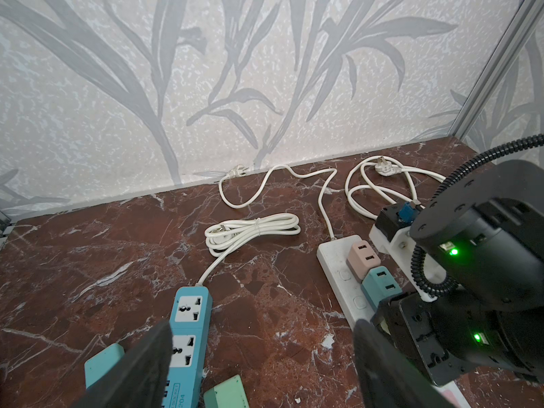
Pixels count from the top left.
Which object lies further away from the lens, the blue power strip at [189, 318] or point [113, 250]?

point [113, 250]

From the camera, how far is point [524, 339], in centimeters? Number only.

15.0

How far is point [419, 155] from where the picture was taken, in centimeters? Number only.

61.6

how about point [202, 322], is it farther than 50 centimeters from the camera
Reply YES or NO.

NO

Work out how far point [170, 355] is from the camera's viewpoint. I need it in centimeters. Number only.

9.4

